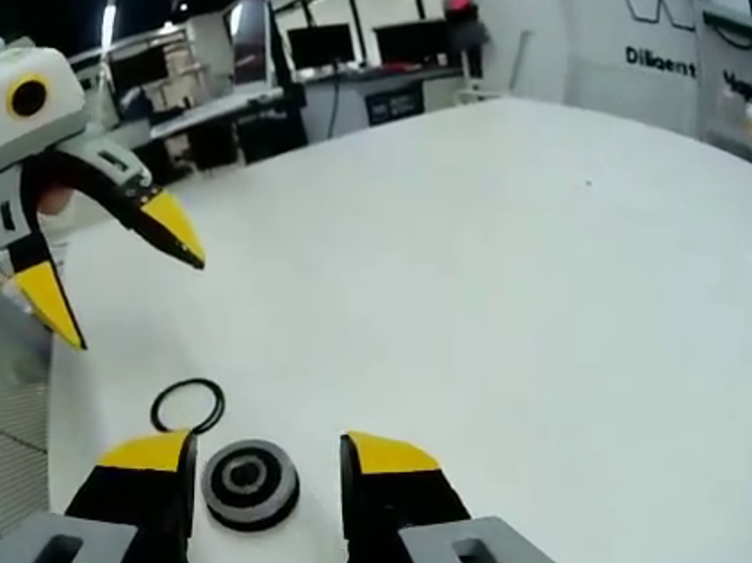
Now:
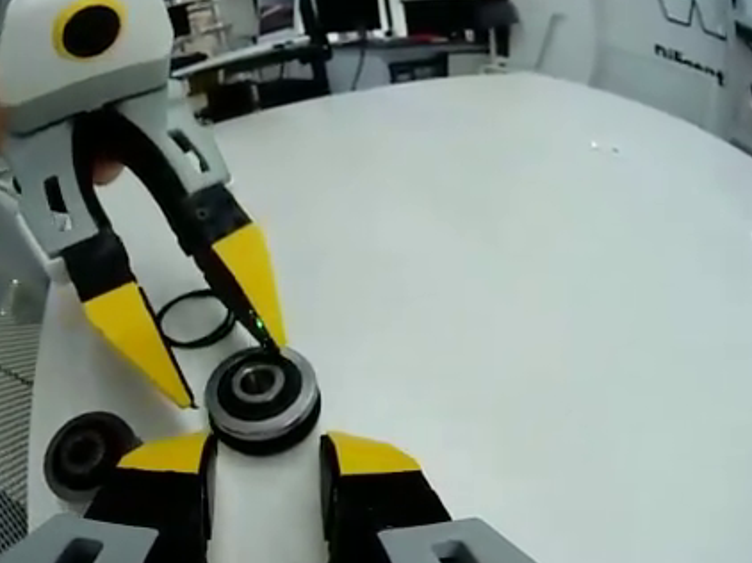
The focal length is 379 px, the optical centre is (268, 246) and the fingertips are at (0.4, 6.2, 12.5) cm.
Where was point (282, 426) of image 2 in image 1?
[266, 511]
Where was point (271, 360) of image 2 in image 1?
[256, 454]
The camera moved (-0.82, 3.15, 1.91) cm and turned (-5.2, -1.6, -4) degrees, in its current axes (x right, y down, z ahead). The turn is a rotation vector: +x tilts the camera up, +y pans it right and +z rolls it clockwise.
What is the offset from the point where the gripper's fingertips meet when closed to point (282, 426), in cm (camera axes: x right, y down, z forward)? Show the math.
Same point in image 1: (266, 511)
Lens distortion: too large to triangulate
Depth by eye ~ 11.6 cm
Right of the camera ~ 0.4 cm
Down from the camera ~ 6.0 cm
From the fingertips = (right, down, depth) - fingertips = (0.4, 6.0, 11.6) - (0.4, 6.2, 12.5) = (0.0, -0.2, -0.9) cm
Would the fingertips close on that exact spot? yes
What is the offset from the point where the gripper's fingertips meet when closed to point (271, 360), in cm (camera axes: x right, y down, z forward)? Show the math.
Same point in image 1: (256, 454)
Lens distortion: too large to triangulate
Depth by eye ~ 13.5 cm
Right of the camera = (x - centre x) * depth / focal length = (271 - 268) * 13.5 / 379 = 0.1 cm
Down from the camera = (y - centre y) * depth / focal length = (360 - 246) * 13.5 / 379 = 4.1 cm
From the fingertips = (right, down, depth) - fingertips = (0.1, 4.1, 13.5) - (0.4, 6.2, 12.5) = (-0.3, -2.1, 1.0) cm
Would the fingertips close on that exact spot? no
